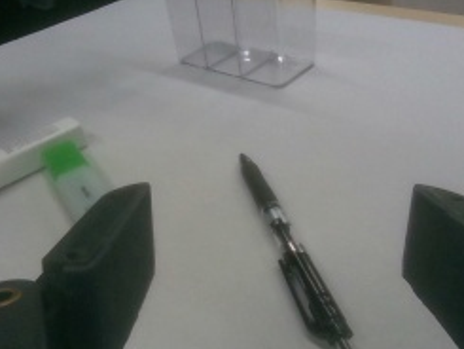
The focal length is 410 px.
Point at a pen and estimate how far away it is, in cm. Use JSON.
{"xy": [296, 258], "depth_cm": 19.6}
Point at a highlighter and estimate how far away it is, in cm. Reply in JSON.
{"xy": [72, 177], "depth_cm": 25.3}
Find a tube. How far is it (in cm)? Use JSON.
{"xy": [12, 169], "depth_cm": 27.2}
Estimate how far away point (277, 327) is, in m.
0.180
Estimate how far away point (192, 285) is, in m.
0.201
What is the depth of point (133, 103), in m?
0.355
